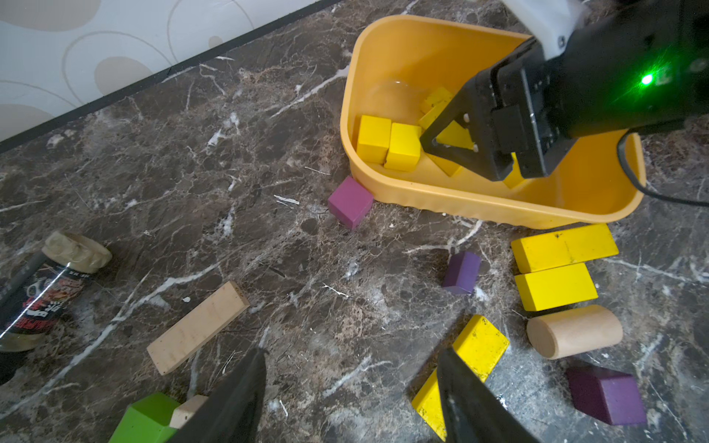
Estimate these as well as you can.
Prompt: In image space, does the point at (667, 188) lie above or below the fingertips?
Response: above

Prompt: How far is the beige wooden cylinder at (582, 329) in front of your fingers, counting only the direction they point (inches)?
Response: 3.0 inches

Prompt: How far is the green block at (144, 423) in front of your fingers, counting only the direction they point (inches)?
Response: 1.1 inches

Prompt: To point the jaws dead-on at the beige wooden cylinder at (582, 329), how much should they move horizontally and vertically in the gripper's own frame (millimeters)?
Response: right: 183 millimeters / down: 73 millimeters

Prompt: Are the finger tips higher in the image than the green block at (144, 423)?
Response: yes

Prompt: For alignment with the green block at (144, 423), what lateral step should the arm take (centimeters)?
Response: left: 13.9 centimeters

